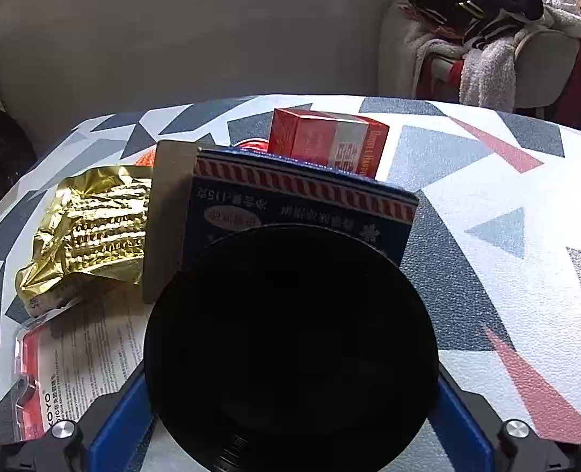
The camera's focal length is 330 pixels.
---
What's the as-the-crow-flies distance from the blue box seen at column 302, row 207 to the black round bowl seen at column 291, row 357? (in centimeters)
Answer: 5.2
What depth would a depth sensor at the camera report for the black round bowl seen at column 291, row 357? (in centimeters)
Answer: 10.7
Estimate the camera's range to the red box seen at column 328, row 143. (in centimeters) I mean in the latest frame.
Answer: 19.6
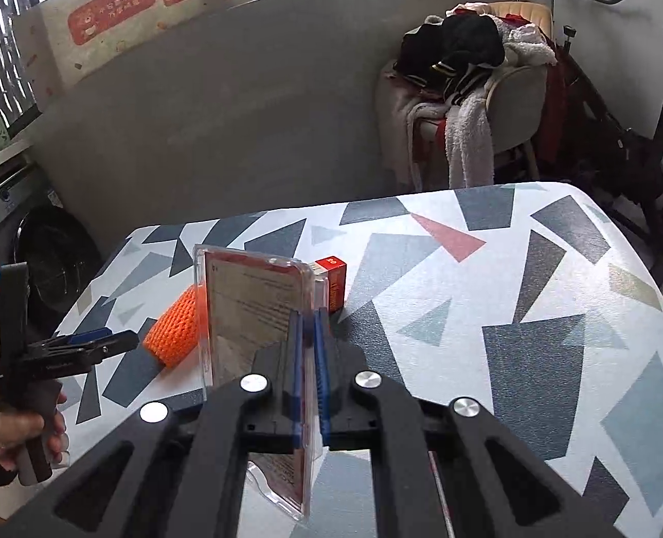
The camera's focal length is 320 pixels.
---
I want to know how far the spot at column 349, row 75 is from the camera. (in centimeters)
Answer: 102.1
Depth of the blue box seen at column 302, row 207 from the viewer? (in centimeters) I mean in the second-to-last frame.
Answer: 11.7
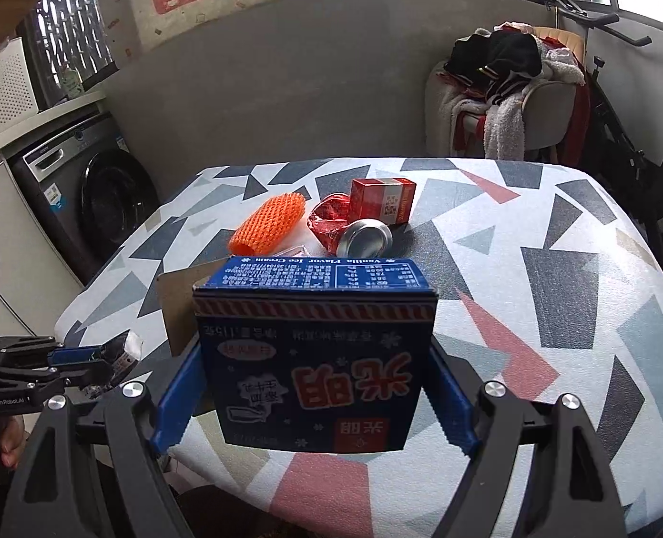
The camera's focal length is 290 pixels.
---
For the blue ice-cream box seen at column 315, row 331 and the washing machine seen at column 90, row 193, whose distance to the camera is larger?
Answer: washing machine
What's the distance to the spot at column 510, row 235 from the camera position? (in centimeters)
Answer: 32.0
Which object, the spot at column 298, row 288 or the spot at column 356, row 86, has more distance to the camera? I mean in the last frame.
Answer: spot at column 356, row 86
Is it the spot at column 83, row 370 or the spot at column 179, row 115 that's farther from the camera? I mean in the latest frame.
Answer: spot at column 179, row 115
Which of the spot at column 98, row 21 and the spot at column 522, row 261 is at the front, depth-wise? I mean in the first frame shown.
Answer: spot at column 522, row 261
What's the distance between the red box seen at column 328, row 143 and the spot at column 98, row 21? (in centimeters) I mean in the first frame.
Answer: 104.4
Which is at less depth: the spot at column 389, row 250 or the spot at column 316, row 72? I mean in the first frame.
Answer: spot at column 389, row 250
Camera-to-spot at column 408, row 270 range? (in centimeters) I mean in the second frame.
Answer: 37.2
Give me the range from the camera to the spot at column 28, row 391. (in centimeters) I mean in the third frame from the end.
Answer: 13.9
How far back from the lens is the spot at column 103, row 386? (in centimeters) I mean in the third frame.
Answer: 16.0
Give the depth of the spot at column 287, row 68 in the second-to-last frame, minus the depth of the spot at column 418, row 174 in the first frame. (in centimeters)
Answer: 68.8
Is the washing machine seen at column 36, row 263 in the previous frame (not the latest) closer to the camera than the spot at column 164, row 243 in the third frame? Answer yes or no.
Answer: No
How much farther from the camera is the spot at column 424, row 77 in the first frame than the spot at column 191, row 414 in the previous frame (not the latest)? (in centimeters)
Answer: 76.7
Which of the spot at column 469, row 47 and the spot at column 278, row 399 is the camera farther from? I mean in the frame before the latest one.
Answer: spot at column 469, row 47
